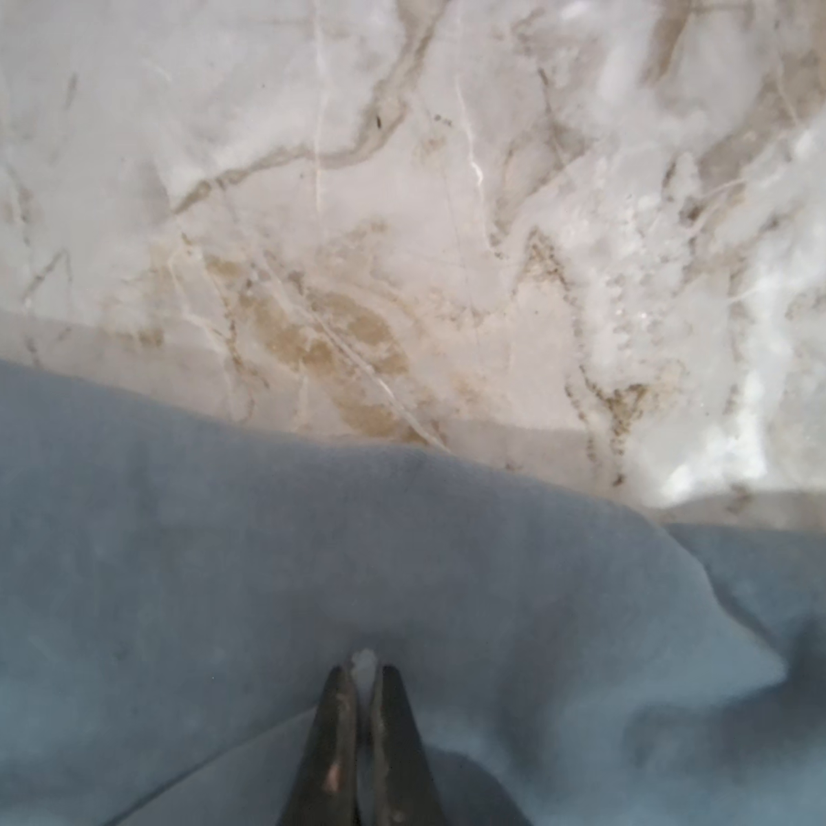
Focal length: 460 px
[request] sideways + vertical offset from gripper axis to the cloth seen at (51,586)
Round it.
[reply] left: 6 cm, then up: 2 cm
